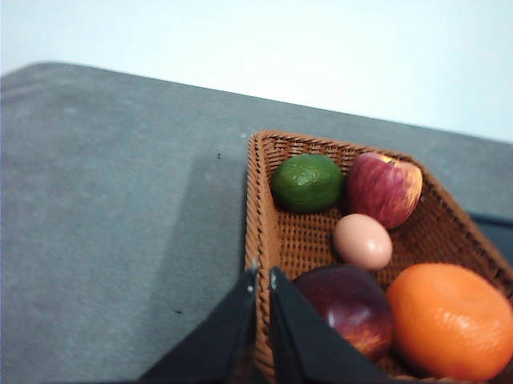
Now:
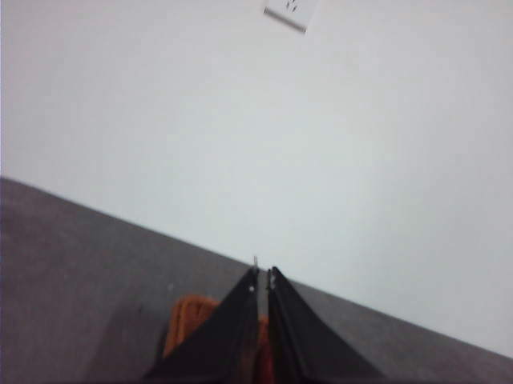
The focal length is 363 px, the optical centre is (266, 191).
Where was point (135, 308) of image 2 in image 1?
[212, 155]
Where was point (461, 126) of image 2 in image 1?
out of view
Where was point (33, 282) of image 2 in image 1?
[111, 143]
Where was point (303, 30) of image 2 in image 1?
out of view
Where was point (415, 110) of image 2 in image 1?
out of view
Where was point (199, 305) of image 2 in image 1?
[274, 137]
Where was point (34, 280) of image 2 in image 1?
[112, 141]
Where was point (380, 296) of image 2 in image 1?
[473, 118]
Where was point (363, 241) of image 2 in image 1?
[451, 56]
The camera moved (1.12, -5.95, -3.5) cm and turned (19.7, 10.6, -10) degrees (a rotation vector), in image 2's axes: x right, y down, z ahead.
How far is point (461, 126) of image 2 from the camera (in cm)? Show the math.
Match in image 1: out of view, so can't triangulate
Depth by eye: about 78.8 cm
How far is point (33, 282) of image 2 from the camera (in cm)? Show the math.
Match in image 1: (111, 143)
Lens distortion: small
Without the rotation = (111, 143) rotated by (-19.7, -10.6, 10) degrees = (24, 235)
Parallax in y = 235 - 282 = -47 px
Pixels from centre = 235 - 191 = 44 px
Depth = (focal length * move down - pixels from centre * move ahead) / parallax = (363 * (-5.95) - 44 * (-3.5)) / (-47) = (-2159.85 - (-154)) / (-47) = -2005.85 / (-47) = 42.7 cm
